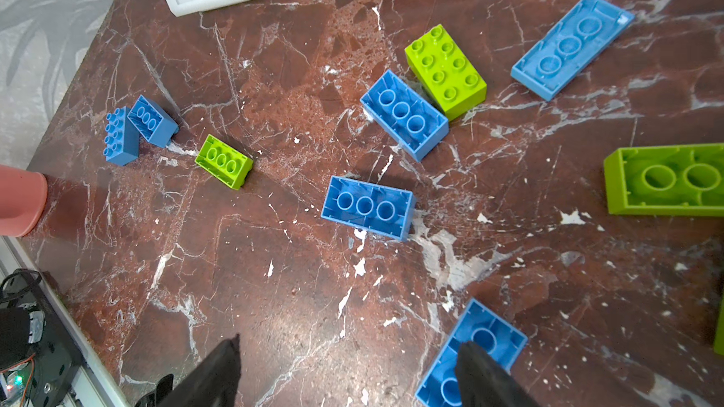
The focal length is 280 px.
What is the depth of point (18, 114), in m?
0.495
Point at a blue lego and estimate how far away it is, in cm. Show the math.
Location: (588, 28)
Endpoints: (554, 26), (588, 62)
Size in the image = √((588 - 554)² + (62 - 26)²) = 50 px
Actual size ≈ 3.3 cm
Distance from the camera = focal length · actual size / size in the image = 280 · 3.3 / 50 = 18.5 cm
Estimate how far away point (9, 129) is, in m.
0.493
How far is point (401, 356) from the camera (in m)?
0.194
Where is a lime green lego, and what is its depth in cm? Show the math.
Location: (441, 67)
Endpoints: (420, 37), (471, 108)
Size in the image = √((471 - 420)² + (108 - 37)²) = 87 px
Actual size ≈ 6.6 cm
Distance from the camera = focal length · actual size / size in the image = 280 · 6.6 / 87 = 21.2 cm
